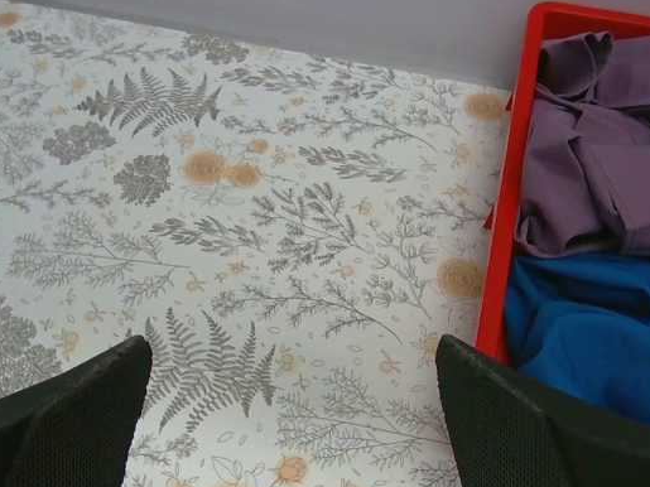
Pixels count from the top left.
Looking at the image, how far left or right of the fingertips is the cloth at (611, 169)?
right: 21.8 cm

After a 30 cm push forward along its pointing axis, is the end effector still shy of the cloth at (611, 169)? Yes or no?
no

